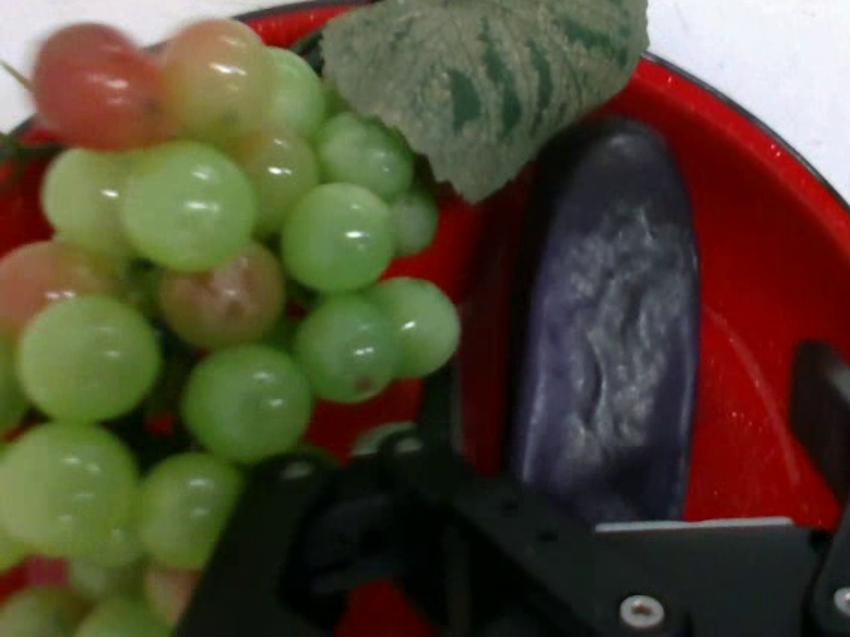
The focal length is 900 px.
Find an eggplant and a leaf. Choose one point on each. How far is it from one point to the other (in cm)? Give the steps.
Eggplant: pixel (606, 375), depth ≈ 18.6 cm
Leaf: pixel (511, 30), depth ≈ 18.6 cm
Difference across the image ≈ 7.4 cm
Depth difference = 18.6 − 18.6 = 0.0 cm
Distance = √(difference across the image² + depth difference²) = √(7.4² + 0.0²) = 7.4 cm
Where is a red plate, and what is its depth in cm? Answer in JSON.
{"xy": [795, 271], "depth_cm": 22.7}
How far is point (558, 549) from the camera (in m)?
0.110
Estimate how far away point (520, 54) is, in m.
0.185
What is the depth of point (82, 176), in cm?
15.4
